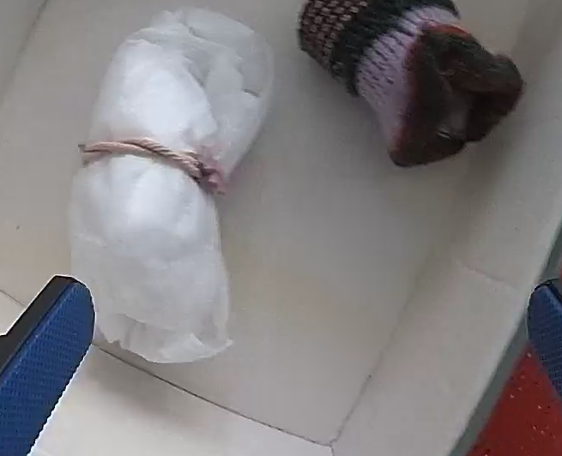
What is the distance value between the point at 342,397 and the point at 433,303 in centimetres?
6.3

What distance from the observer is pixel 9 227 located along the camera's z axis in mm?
212

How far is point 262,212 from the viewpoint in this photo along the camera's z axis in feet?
0.697

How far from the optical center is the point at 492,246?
164 millimetres

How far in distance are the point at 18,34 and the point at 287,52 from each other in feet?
0.388

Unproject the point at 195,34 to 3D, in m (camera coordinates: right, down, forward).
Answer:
(-0.032, -0.069, 0.180)

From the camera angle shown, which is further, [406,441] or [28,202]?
[28,202]

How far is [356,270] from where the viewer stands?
216 mm

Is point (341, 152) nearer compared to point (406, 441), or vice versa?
point (406, 441)

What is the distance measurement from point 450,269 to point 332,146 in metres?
0.067

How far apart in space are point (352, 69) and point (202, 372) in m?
0.138

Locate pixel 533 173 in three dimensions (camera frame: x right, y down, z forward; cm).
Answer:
(8.0, -1.5, 15.3)

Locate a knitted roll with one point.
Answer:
(408, 59)

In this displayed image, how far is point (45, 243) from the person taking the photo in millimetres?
213

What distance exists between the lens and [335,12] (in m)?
0.175

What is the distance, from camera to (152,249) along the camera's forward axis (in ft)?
0.513

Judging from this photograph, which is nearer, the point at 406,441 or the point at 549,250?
the point at 549,250

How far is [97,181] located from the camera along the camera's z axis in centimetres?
16.0
